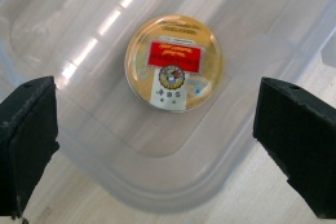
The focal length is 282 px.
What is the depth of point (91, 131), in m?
0.22
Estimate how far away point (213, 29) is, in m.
0.23
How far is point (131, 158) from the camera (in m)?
0.22
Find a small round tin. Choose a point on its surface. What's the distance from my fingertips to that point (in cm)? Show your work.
Where the fingertips would meet: pixel (156, 95), depth: about 11.4 cm
Small round tin: pixel (175, 62), depth: about 20.1 cm
Forward = object depth - fingertip depth = 20.1 - 11.4 = 8.7 cm
Right of the fingertips: about 2.1 cm
Down from the fingertips: about -1.7 cm
Total distance = sqrt(forward^2 + right^2 + down^2) = sqrt(8.7^2 + 2.1^2 + (-1.7)^2) = 9.1 cm
